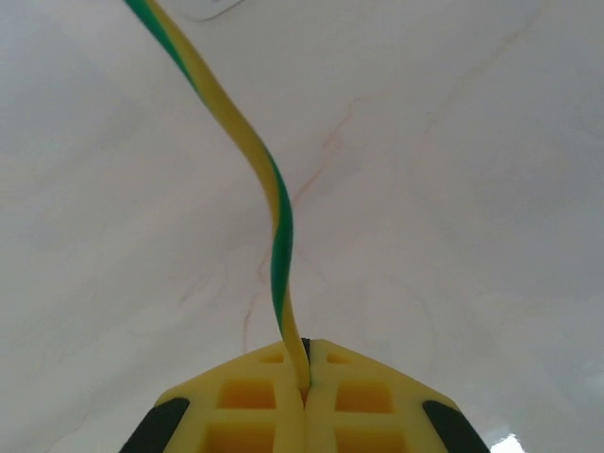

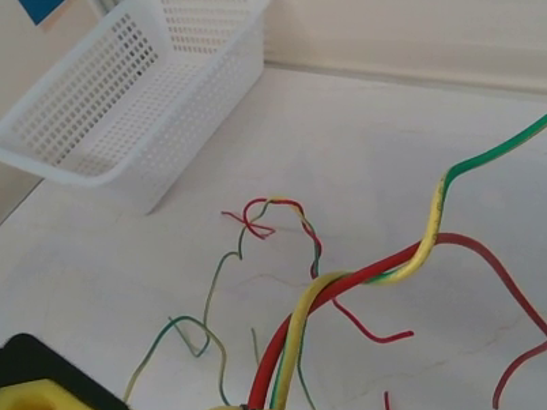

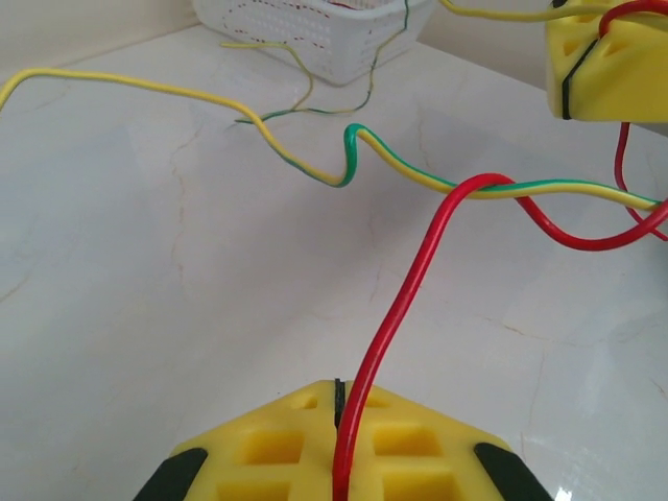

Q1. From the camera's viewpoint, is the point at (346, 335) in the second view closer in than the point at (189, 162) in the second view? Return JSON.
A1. {"value": true}

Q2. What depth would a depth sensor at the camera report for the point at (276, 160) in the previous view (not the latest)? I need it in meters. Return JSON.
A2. {"value_m": 0.63}

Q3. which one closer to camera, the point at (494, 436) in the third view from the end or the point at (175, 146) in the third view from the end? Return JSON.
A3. {"value": "point at (494, 436) in the third view from the end"}

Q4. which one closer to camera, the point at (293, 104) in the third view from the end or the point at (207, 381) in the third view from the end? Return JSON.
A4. {"value": "point at (207, 381) in the third view from the end"}

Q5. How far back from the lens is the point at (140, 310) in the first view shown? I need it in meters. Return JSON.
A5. {"value_m": 0.19}

